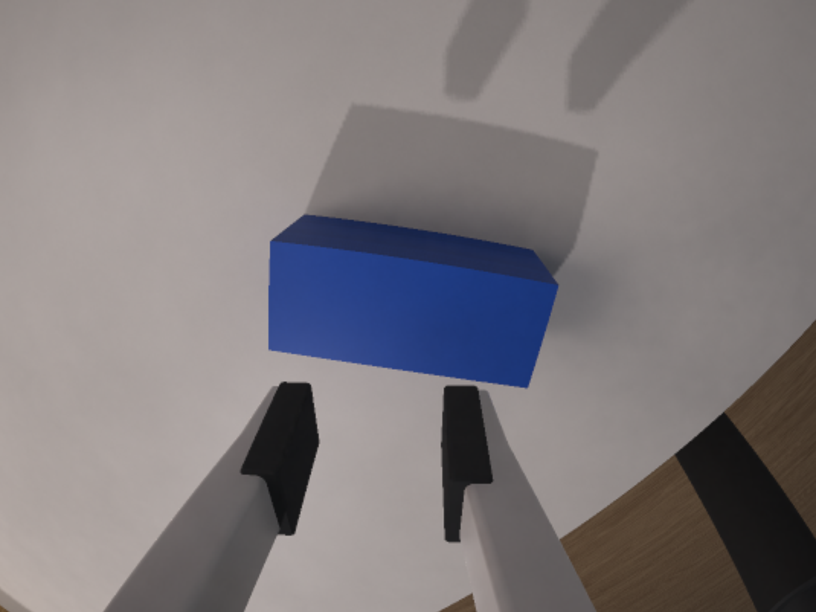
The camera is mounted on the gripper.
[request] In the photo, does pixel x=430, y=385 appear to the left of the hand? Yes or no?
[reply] No.
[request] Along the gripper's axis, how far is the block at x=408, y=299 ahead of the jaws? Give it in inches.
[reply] About 1.6 in.
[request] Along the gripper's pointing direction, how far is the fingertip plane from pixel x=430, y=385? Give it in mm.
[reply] About 79 mm.
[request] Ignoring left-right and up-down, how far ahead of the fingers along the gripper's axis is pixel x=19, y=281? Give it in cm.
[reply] About 8.3 cm.
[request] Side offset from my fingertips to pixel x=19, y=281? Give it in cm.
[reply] Left 20.3 cm.
